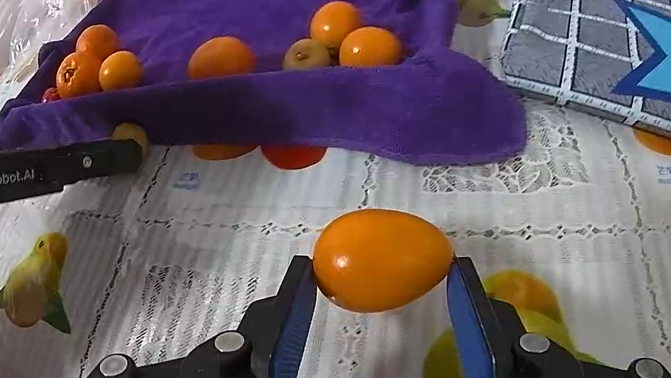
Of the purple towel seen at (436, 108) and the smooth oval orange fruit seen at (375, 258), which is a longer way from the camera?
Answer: purple towel
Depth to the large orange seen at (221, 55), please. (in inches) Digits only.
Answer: 8.1
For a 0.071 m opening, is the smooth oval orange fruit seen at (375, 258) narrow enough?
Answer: yep
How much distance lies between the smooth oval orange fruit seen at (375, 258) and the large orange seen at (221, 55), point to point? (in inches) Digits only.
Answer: 6.2
